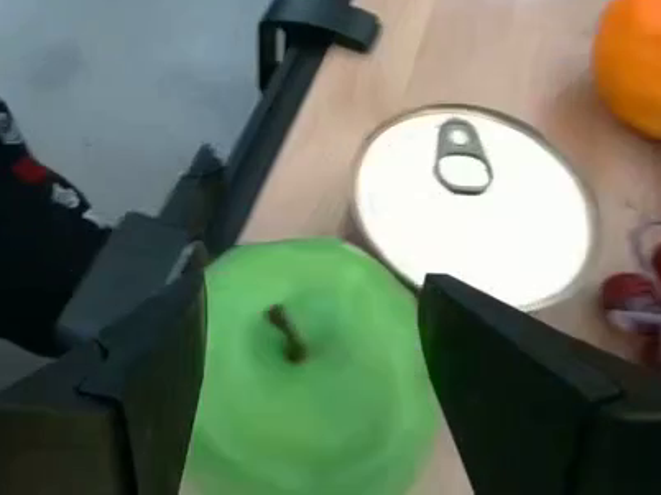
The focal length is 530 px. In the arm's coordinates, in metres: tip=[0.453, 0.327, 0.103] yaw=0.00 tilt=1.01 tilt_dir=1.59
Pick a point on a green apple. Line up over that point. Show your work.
Green apple: at (305, 364)
Spot straight below the gripper: (304, 334)
Gap right in the image ≈ 0.000 m
Gap up in the image ≈ -0.007 m
Image right, in the arm's axes = (cos(yaw), sin(yaw)) = (cos(0.00), sin(0.00)) = (1.000, 0.000)
Image up, in the arm's axes = (-sin(yaw), cos(yaw)) = (0.000, 1.000)
Move = gap right × image right + gap up × image up = 0.000 × (1.000, 0.000) + (-0.007) × (0.000, 1.000) = (0.000, -0.007) m
Goal = tip + move = (0.453, 0.327) + (0.000, -0.007) = (0.453, 0.320) m
Distance to move = √(0.000² + (-0.007)²) = 0.007 m
Lined up before moving (within 0.02 m)? 0.007 < 0.02, so yes
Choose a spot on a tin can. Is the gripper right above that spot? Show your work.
Tin can: at (474, 208)
Spot straight below the gripper: (304, 334)
Gap right in the image ≈ 0.061 m
Gap up in the image ≈ 0.055 m
Image right, in the arm's axes = (cos(yaw), sin(yaw)) = (cos(0.00), sin(0.00)) = (1.000, 0.000)
Image up, in the arm's axes = (-sin(yaw), cos(yaw)) = (0.000, 1.000)
Move = gap right × image right + gap up × image up = 0.061 × (1.000, 0.000) + 0.055 × (0.000, 1.000) = (0.061, 0.055) m
Goal = tip + move = (0.453, 0.327) + (0.061, 0.055) = (0.514, 0.382) m
Distance to move = √(0.061² + 0.055²) = 0.082 m
Lined up (within 0.02 m)? 0.082 ≥ 0.02, so no
